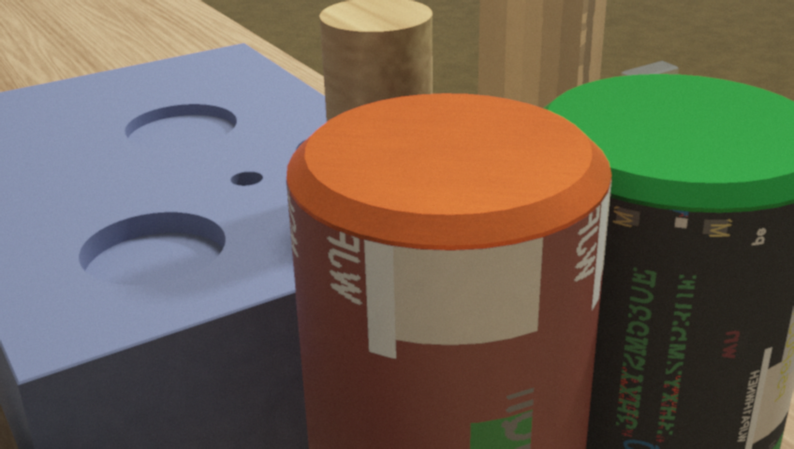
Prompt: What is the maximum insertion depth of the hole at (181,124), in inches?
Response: 0.2 inches

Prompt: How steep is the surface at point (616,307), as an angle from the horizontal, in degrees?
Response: 90°

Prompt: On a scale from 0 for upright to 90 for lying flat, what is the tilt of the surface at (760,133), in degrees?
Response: 90°

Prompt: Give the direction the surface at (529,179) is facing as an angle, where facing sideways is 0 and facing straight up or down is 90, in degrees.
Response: 90°

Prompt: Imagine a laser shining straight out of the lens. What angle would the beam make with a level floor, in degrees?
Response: 29°

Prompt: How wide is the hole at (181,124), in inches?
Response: 1.6 inches

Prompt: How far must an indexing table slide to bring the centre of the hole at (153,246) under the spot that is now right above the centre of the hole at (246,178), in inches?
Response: 1.9 inches

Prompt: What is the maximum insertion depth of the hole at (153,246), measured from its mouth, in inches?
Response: 0.3 inches

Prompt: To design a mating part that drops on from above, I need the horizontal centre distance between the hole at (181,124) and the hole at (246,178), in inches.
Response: 2.2 inches

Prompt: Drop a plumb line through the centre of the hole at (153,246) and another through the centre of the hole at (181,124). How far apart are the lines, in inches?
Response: 3.5 inches

